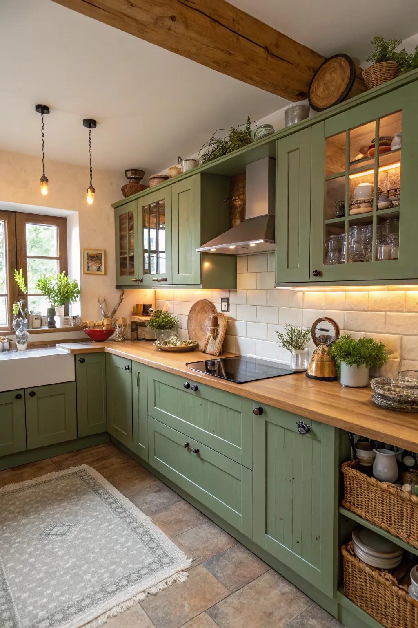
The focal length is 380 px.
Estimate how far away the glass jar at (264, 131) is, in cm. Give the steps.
Endpoints: (253, 135), (273, 126)
Physical size ~ 12.9 cm
Apparent size = sqrt((273 - 253)**2 + (135 - 126)**2) = 22 px
Distance from the camera = focal length * physical size / apparent size = 380 * 12.9 / 22 = 222.8 cm
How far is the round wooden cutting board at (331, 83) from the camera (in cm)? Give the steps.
Endpoints: (351, 59), (310, 107)
Physical size ~ 32.7 cm
Apparent size = sqrt((351 - 310)**2 + (107 - 59)**2) = 63 px
Distance from the camera = focal length * physical size / apparent size = 380 * 32.7 / 63 = 197.2 cm
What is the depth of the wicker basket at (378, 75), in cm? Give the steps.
Endpoints: (363, 81), (398, 65)
Physical size ~ 17.1 cm
Apparent size = sqrt((398 - 363)**2 + (81 - 65)**2) = 38 px
Distance from the camera = focal length * physical size / apparent size = 380 * 17.1 / 38 = 171.0 cm
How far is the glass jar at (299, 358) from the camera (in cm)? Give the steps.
Endpoints: (299, 349), (299, 371)
Physical size ~ 13.6 cm
Apparent size = 371 - 349 = 22 px
Distance from the camera = focal length * physical size / apparent size = 380 * 13.6 / 22 = 234.9 cm
